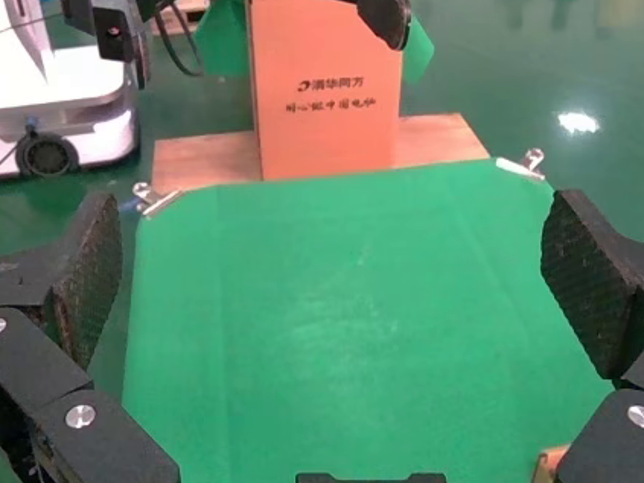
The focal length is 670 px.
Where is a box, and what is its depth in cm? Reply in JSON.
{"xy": [328, 69], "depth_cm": 170.3}
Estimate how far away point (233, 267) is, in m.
0.825
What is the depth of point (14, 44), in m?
2.021
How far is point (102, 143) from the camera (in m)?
2.161
